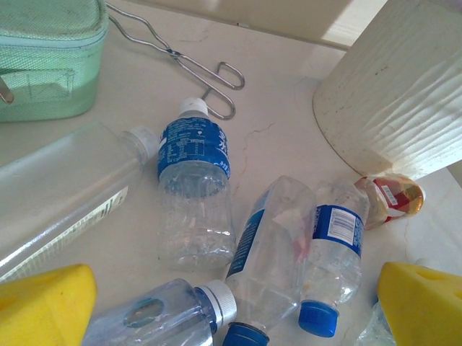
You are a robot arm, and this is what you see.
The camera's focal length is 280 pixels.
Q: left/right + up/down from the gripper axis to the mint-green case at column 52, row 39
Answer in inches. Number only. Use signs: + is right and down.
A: [-4.8, -2.8]
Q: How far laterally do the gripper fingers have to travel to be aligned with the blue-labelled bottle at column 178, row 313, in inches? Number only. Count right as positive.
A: -1.4
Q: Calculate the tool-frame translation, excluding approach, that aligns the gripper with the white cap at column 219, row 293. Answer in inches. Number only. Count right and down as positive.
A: [-0.4, 3.6]
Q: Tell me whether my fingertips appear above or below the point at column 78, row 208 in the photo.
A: below
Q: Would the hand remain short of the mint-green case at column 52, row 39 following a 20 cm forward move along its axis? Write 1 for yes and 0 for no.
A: 0
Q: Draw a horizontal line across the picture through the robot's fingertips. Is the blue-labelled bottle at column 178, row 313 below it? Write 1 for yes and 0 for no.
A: 1
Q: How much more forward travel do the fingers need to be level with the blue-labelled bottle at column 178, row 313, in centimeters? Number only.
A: 5.0
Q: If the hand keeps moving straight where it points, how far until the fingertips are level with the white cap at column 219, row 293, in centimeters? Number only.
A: 7.2
